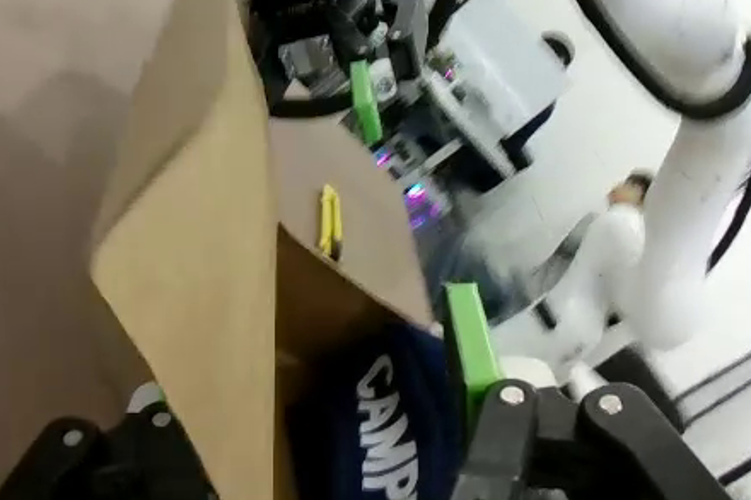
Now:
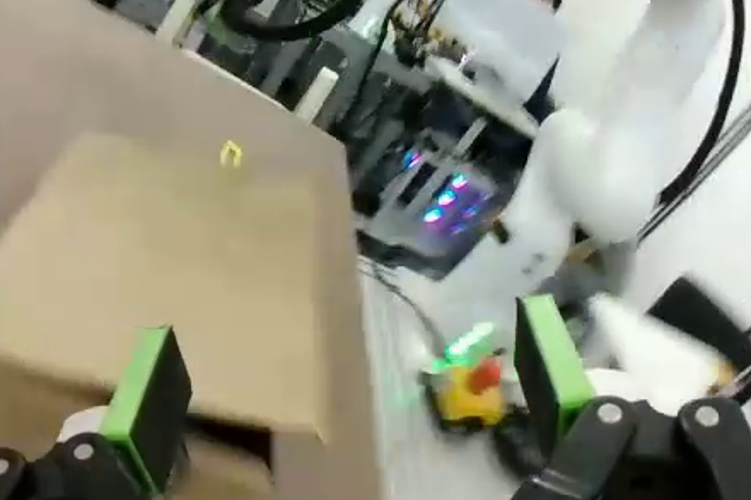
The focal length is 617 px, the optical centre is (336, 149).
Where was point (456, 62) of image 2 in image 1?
[447, 80]
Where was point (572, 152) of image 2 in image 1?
[630, 262]
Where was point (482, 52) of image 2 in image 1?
[475, 77]
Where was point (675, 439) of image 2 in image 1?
on the gripper
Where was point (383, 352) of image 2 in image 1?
hidden
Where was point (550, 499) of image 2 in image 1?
on the gripper
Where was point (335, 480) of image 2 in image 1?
out of view
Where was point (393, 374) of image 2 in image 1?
hidden
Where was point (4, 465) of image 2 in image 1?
on the gripper
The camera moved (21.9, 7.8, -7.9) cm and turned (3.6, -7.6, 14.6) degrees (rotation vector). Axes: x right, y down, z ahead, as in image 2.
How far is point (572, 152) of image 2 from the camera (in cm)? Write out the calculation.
In image 1: (630, 262)
Lens distortion: too large to triangulate
Depth by eye ≈ 78.7 cm
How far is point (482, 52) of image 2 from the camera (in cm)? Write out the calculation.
In image 1: (475, 77)
Lens distortion: small
With the camera's turn undone = (475, 77) rotated by (-3.6, 7.6, -14.6) degrees = (543, 70)
Disparity in x = 543 − 482 = 61 px
Pixels from centre = 543 − 336 = 207 px
Depth = (focal length × move right − pixels from centre × move ahead) ÷ disparity = (617 × 21.9 − 207 × (-7.9)) ÷ 61 = (13512.3 − (-1635.3)) ÷ 61 = 15147.6 ÷ 61 = 248.3 cm
